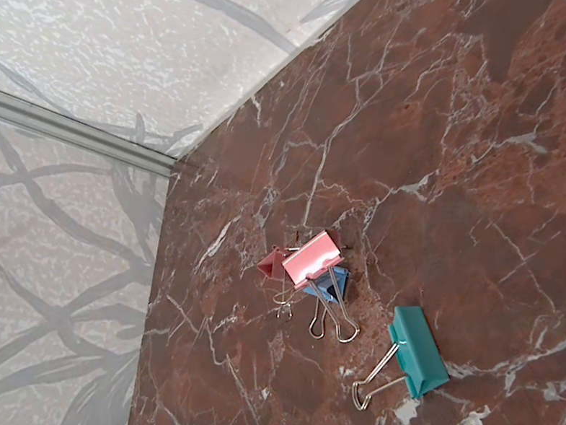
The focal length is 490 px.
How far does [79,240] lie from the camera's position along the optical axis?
2.689ft

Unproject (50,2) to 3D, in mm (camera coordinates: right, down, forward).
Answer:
(-286, -240, 604)

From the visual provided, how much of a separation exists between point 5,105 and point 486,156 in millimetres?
749

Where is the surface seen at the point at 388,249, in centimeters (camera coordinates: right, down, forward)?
(8.2, 2.7, 37.4)

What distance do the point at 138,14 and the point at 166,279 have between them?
13.95 inches

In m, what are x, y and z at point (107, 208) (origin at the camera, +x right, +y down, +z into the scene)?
(-0.307, -0.007, 0.857)

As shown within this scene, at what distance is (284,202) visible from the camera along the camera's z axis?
0.519 meters

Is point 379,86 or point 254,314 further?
point 254,314

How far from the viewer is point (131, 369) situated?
0.819 meters

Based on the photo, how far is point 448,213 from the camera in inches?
13.21

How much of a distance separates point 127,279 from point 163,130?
0.248 meters

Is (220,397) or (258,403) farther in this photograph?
(220,397)

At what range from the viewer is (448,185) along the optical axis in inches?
13.45

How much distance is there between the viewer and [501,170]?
30.9 centimetres

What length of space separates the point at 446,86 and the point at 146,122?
0.577m

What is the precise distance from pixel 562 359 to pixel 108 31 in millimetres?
613

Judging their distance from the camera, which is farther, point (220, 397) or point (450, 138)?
point (220, 397)

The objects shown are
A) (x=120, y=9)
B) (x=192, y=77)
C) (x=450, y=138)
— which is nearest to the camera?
(x=450, y=138)

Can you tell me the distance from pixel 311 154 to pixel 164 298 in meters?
0.366

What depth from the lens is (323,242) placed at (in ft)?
1.277

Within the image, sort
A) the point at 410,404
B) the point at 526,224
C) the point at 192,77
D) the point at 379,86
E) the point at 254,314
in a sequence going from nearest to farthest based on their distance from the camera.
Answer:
the point at 526,224, the point at 410,404, the point at 379,86, the point at 254,314, the point at 192,77

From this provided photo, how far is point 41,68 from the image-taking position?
72.1 cm

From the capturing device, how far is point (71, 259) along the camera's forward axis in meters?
0.806
